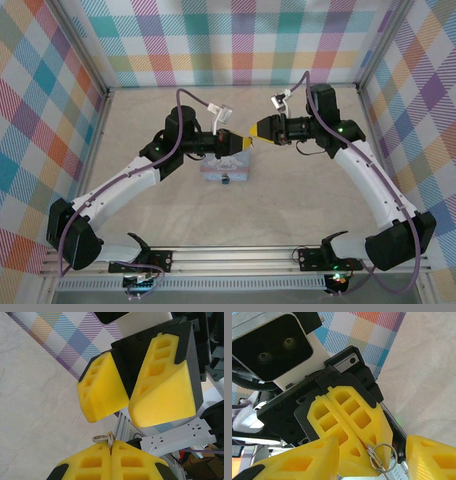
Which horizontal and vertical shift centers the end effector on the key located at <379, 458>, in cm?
0.4 centimeters to the right, 1.7 centimeters down
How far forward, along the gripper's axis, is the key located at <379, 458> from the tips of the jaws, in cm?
0.5 centimeters
